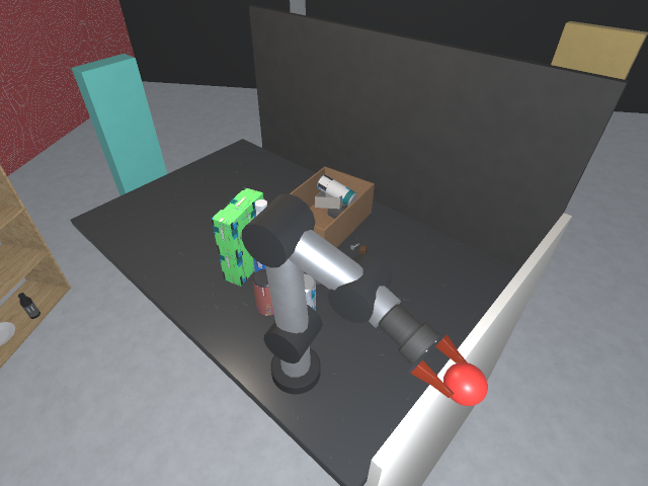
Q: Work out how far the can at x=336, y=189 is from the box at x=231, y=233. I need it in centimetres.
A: 44.3 centimetres
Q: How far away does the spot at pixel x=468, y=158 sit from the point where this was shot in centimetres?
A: 133.1 centimetres
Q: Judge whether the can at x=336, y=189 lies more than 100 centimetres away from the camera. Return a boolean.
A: True
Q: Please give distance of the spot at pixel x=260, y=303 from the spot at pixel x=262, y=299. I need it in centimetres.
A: 2.1 centimetres
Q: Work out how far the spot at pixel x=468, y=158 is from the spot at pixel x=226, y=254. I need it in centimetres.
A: 80.8 centimetres
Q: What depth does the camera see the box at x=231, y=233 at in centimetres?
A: 106.2 centimetres
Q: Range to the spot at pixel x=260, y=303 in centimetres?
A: 108.2 centimetres
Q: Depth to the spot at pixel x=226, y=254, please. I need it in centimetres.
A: 113.0 centimetres
